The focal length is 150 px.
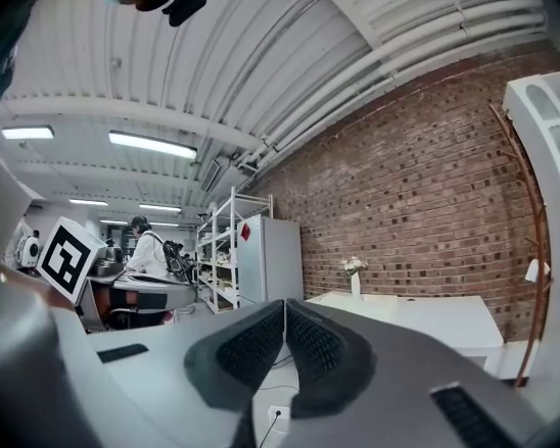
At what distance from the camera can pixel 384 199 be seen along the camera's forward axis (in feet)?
3.504

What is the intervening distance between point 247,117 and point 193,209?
354.6cm

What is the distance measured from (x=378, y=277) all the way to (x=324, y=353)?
1.300m

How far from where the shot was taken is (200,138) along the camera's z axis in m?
1.996

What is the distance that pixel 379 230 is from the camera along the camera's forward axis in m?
1.092

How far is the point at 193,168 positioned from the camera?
2.767 meters

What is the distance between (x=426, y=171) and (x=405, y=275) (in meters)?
0.773

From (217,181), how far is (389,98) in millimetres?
2910

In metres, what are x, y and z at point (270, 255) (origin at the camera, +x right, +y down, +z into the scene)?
(-0.090, 0.292, 1.397)

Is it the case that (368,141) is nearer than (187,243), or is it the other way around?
(368,141)

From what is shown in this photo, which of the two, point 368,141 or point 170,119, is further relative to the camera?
point 170,119

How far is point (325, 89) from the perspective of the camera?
1.058 m

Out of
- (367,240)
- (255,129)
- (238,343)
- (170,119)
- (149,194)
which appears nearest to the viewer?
(238,343)

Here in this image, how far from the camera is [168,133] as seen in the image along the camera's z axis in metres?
1.770

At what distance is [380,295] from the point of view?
3.350 feet

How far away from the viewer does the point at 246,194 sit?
3060mm

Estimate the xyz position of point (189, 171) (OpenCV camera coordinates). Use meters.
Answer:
(-1.871, -1.067, 2.851)

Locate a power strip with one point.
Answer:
[277, 412]
